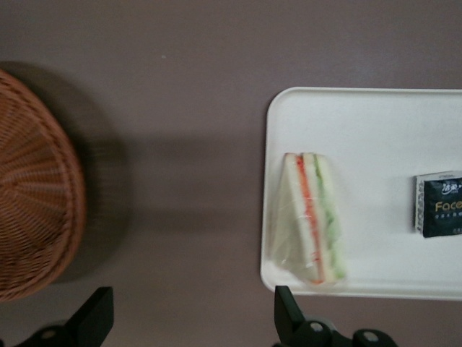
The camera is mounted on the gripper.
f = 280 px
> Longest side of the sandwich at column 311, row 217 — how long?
About 14.8 cm
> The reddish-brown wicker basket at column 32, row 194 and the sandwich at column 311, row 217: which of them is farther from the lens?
The reddish-brown wicker basket
